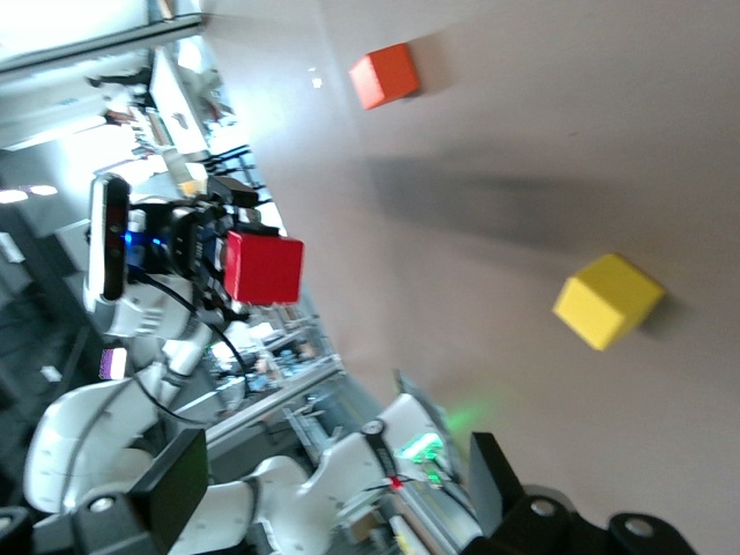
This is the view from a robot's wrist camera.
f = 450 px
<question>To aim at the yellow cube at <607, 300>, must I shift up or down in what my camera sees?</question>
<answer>up</answer>
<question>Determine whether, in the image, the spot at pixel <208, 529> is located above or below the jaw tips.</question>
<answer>Below.</answer>
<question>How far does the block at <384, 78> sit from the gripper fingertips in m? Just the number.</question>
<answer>0.408</answer>
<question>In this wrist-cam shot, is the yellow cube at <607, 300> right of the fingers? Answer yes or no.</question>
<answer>Yes.</answer>
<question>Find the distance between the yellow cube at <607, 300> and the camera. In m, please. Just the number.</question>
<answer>0.332</answer>
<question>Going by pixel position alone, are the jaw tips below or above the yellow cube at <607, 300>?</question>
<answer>Below.</answer>
